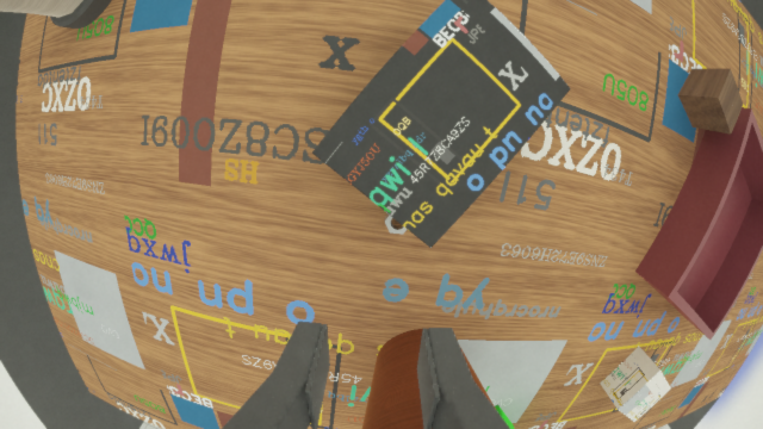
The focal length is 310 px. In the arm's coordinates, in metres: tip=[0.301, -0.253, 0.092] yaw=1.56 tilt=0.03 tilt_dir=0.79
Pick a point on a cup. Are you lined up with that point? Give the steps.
Cup: at (399, 385)
Going straight down, the gripper lands at: (375, 256)
Error right in the image: about 0.016 m
Error up in the image: about -0.053 m
Image right, in the arm's axes = (cos(yaw), sin(yaw)) = (cos(1.56), sin(1.56)) = (0.011, 1.000)
Image up, in the arm's axes = (-sin(yaw), cos(yaw)) = (-1.000, 0.011)
Move = error right * image right + error up * image up = 0.016 * (0.011, 1.000) + (-0.053) * (-1.000, 0.011) = (0.053, 0.015) m
Target = tip + move = (0.301, -0.253) + (0.053, 0.015) = (0.354, -0.238) m
Length of the move = sqrt(0.053^2 + 0.015^2) = 0.055 m
Lined up (within 0.02 m)? 0.055 >= 0.02, so no
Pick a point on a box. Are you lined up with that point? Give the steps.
Box: at (444, 117)
Going straight down, the gripper lands at: (375, 256)
Error right in the image: about 0.026 m
Error up in the image: about 0.083 m
Image right, in the arm's axes = (cos(yaw), sin(yaw)) = (cos(1.56), sin(1.56)) = (0.011, 1.000)
Image up, in the arm's axes = (-sin(yaw), cos(yaw)) = (-1.000, 0.011)
Move = error right * image right + error up * image up = 0.026 * (0.011, 1.000) + 0.083 * (-1.000, 0.011) = (-0.083, 0.027) m
Target = tip + move = (0.301, -0.253) + (-0.083, 0.027) = (0.218, -0.226) m
Length of the move = sqrt((-0.083)^2 + 0.027^2) = 0.087 m
Lined up (within 0.02 m)? 0.087 >= 0.02, so no
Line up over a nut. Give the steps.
Nut: at (392, 227)
Going straight down, the gripper lands at: (375, 256)
Error right in the image: about 0.010 m
Error up in the image: about 0.022 m
Image right, in the arm's axes = (cos(yaw), sin(yaw)) = (cos(1.56), sin(1.56)) = (0.011, 1.000)
Image up, in the arm's axes = (-sin(yaw), cos(yaw)) = (-1.000, 0.011)
Move = error right * image right + error up * image up = 0.010 * (0.011, 1.000) + 0.022 * (-1.000, 0.011) = (-0.022, 0.010) m
Target = tip + move = (0.301, -0.253) + (-0.022, 0.010) = (0.279, -0.243) m
Length of the move = sqrt((-0.022)^2 + 0.010^2) = 0.024 m
Lined up before moving (within 0.02 m)? 0.024 >= 0.02, so no
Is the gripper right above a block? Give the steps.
Block: at (707, 99)
Going straight down, the gripper lands at: (375, 256)
Error right in the image: about 0.229 m
Error up in the image: about 0.130 m
Image right, in the arm's axes = (cos(yaw), sin(yaw)) = (cos(1.56), sin(1.56)) = (0.011, 1.000)
Image up, in the arm's axes = (-sin(yaw), cos(yaw)) = (-1.000, 0.011)
Move = error right * image right + error up * image up = 0.229 * (0.011, 1.000) + 0.130 * (-1.000, 0.011) = (-0.127, 0.230) m
Target = tip + move = (0.301, -0.253) + (-0.127, 0.230) = (0.174, -0.023) m
Length of the move = sqrt((-0.127)^2 + 0.230^2) = 0.263 m
Lined up (within 0.02 m)? 0.263 >= 0.02, so no
